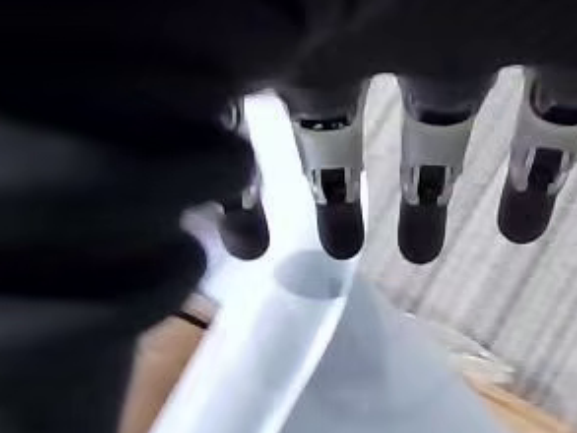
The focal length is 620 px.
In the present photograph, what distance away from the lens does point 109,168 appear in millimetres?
59

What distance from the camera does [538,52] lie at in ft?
0.324

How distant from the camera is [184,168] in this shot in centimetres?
6.5

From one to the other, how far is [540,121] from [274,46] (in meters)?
0.085

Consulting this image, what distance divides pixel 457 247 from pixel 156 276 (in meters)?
0.661

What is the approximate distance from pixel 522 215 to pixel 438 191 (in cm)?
2.3

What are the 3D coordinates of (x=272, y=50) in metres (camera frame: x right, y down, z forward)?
(-0.001, -0.017, 0.070)

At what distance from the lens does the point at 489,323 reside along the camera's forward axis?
2.057 ft

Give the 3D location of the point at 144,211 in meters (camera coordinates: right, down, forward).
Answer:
(-0.014, 0.000, 0.063)

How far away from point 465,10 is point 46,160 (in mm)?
58

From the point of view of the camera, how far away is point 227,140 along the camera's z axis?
7.1 cm

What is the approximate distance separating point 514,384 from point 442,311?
0.116 m

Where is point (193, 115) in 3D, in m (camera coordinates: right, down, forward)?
(-0.009, -0.009, 0.064)

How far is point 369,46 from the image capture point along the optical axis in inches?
3.72

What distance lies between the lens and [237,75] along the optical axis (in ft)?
0.222

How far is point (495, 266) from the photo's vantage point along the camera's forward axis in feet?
2.151

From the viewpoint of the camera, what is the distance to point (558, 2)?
3.51 inches

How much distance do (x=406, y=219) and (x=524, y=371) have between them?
0.475 metres
